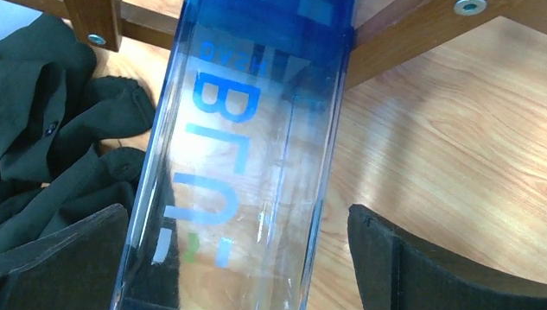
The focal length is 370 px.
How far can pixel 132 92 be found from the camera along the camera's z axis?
261mm

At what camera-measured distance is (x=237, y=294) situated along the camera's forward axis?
0.128 meters

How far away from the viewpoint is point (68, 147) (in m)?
0.256

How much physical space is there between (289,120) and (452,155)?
8.8 centimetres

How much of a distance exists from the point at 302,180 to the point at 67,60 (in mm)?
232

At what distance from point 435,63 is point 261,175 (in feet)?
0.377

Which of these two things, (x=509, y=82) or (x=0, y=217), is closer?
(x=509, y=82)

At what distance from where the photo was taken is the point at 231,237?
12.8 cm

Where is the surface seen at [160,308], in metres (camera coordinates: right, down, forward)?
(-0.038, 0.052, 0.121)

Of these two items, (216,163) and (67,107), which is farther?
(67,107)

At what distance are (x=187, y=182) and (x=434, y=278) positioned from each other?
3.14 inches

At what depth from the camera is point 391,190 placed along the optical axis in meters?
0.183

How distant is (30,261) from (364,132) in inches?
6.19

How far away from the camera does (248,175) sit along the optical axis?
0.131 meters

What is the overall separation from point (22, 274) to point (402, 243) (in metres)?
0.093

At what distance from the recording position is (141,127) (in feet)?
0.840

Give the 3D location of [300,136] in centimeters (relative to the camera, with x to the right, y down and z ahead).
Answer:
(0.9, -0.7, 13.6)

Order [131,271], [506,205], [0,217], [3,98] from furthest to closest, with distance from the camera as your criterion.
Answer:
[3,98], [0,217], [506,205], [131,271]

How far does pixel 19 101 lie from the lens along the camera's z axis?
0.882 ft

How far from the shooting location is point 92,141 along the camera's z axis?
262 millimetres

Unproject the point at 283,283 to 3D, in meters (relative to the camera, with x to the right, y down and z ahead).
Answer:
(0.004, 0.046, 0.132)

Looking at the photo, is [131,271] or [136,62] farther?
[136,62]

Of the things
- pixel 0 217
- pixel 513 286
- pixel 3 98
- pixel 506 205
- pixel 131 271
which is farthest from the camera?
pixel 3 98
